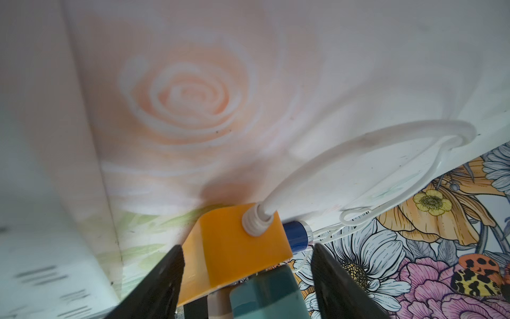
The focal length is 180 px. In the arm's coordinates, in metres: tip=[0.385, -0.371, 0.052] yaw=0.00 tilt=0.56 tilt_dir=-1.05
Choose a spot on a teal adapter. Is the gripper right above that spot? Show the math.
Teal adapter: pixel (265, 295)
Where the gripper would land: (245, 239)
Gap right in the picture ≈ 0.004 m
Gap up in the picture ≈ -0.018 m
Picture right, in the arm's axes = (cos(yaw), sin(yaw)) = (cos(0.00), sin(0.00)) = (1.000, 0.000)
Picture up, in the arm's axes = (-sin(yaw), cos(yaw)) = (0.000, 1.000)
Move = gap right · picture right + gap up · picture up = 0.004 · (1.000, 0.000) + (-0.018) · (0.000, 1.000) = (0.004, -0.018) m
New position = tip + move = (0.385, -0.371) + (0.004, -0.018) = (0.389, -0.389) m
Distance to move = √(0.004² + (-0.018)²) = 0.018 m
Lined up (within 0.02 m)? 0.018 < 0.02, so yes
